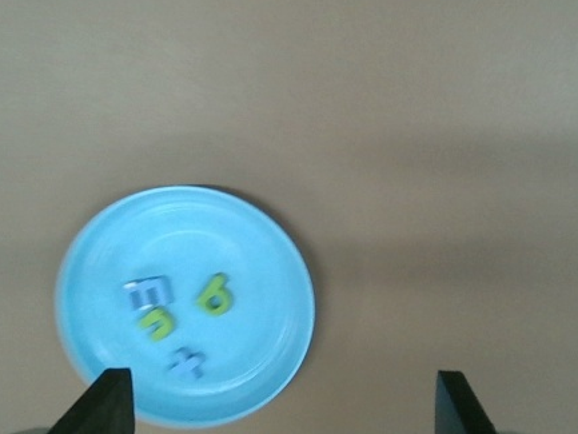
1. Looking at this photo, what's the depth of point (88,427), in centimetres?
12.6 cm
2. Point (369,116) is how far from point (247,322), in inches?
7.7 in
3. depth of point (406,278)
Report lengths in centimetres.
42.6 cm
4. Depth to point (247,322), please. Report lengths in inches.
17.1 in
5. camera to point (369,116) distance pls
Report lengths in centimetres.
40.0 cm
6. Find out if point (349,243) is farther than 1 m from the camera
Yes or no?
no
